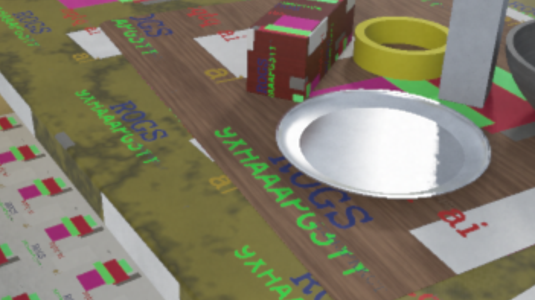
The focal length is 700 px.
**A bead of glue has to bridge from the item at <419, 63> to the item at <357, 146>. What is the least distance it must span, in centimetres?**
4.7

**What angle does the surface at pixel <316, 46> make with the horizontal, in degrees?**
90

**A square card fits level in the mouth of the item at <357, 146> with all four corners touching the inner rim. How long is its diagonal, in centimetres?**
14.7

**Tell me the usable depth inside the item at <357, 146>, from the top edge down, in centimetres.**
0.8

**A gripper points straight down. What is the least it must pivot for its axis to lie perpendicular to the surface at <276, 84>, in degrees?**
90

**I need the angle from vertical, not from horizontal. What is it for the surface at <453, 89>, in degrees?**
0

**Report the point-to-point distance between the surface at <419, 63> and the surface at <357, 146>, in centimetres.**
13.6

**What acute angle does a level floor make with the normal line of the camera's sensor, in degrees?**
31

